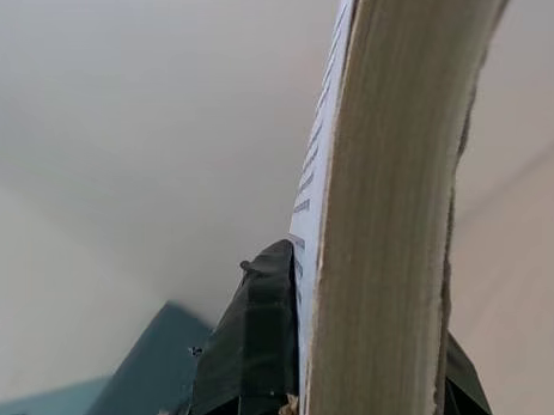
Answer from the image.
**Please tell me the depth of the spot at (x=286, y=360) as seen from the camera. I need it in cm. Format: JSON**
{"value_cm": 7.0}

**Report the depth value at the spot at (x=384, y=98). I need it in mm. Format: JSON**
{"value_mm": 63}

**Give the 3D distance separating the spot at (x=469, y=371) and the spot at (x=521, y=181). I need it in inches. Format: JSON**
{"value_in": 37.8}

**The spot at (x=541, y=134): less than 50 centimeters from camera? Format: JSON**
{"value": false}

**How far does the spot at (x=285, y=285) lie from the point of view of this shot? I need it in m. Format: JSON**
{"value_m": 0.085}

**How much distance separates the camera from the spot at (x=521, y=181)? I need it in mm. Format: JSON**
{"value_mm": 931}

